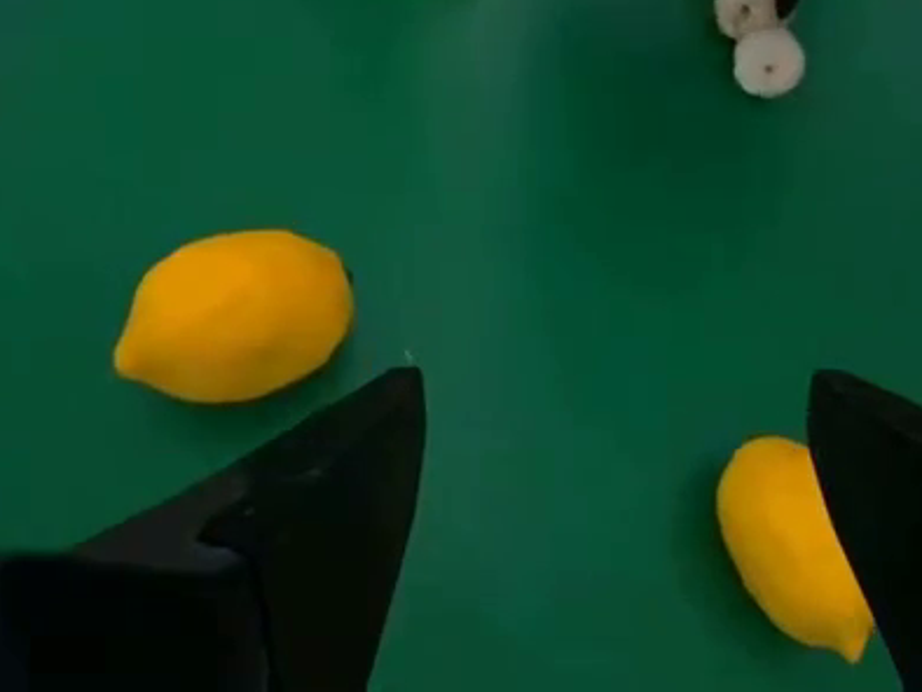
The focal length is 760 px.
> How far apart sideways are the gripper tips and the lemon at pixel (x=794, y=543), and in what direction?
Right by 2.4 inches.
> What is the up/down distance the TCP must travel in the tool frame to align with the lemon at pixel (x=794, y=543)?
Down by 3.9 inches.
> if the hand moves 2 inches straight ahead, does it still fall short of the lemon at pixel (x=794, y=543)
Yes.
